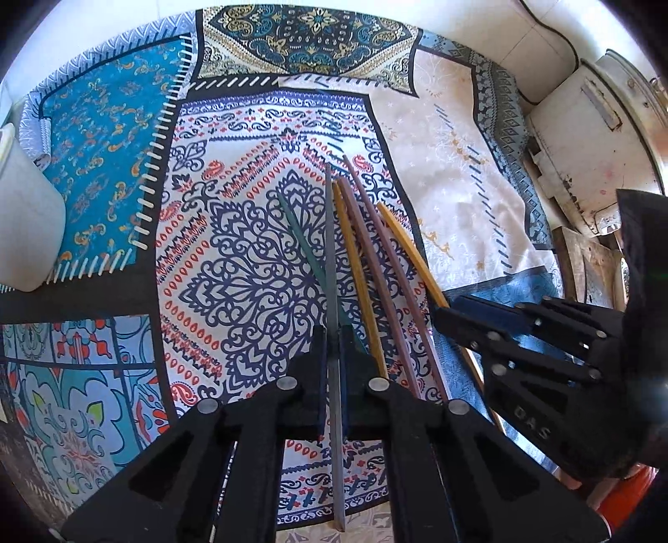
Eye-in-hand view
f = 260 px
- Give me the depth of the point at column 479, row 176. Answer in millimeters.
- 217 millimeters
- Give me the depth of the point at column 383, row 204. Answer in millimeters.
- 163 millimeters
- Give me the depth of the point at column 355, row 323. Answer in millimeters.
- 146 millimeters
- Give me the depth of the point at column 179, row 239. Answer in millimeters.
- 130 millimeters
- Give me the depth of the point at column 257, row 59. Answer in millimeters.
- 188 millimeters
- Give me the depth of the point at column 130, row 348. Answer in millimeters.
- 106 millimeters
